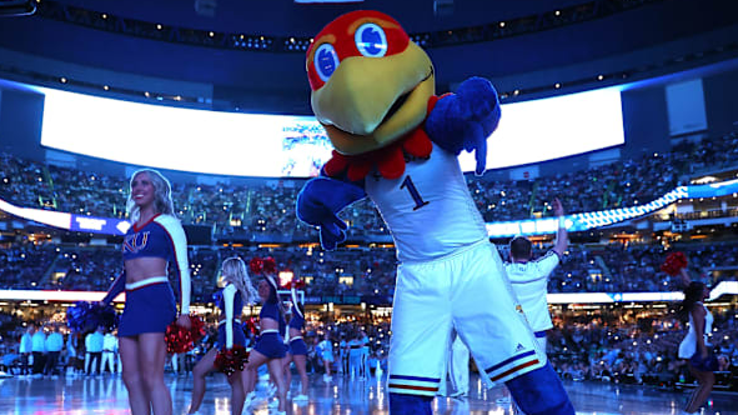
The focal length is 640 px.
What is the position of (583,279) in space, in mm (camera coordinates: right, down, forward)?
(10289, 3447, 30837)

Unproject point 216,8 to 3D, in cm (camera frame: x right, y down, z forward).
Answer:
(-710, -927, 2964)

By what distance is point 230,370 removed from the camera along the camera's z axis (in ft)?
17.5

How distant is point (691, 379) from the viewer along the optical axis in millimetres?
13926

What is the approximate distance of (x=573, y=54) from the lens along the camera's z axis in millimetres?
33801

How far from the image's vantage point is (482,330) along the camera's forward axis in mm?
2575

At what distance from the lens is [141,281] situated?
12.8 feet

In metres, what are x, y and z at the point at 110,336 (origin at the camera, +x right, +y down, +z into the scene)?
(-7.73, 3.87, 18.87)

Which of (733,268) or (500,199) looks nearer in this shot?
(733,268)

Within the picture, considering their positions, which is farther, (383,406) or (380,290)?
(380,290)

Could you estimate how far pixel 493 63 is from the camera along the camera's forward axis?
34.8 m

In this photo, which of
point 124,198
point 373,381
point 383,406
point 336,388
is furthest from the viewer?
point 124,198

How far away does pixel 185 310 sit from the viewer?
394 centimetres

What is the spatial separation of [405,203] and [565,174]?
1415 inches

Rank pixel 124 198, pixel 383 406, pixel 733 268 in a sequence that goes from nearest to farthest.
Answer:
pixel 383 406 < pixel 733 268 < pixel 124 198

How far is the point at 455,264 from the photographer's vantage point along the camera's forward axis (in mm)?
2654

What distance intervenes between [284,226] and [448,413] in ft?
99.9

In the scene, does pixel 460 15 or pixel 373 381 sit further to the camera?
pixel 460 15

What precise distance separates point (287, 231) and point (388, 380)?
34.8 meters

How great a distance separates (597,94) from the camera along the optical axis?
1408 inches

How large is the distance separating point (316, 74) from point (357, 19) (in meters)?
0.29

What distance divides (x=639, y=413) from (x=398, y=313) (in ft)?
22.2

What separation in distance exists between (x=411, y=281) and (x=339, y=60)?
0.97 meters
